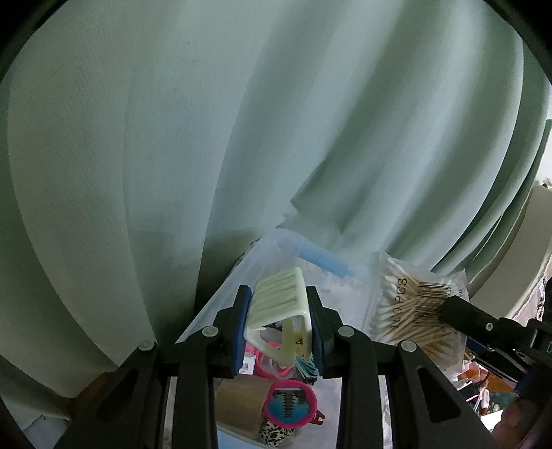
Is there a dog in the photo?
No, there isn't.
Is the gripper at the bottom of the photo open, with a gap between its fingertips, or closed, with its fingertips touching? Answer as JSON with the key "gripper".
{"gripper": "open"}
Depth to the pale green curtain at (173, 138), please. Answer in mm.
179mm
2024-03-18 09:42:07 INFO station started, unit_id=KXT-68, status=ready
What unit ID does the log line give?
The unit ID in the log line is KXT-68.
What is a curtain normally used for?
A curtain is normally used to cover a window or screen off a space.
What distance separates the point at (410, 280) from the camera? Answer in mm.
134mm
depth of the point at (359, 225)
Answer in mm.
441mm
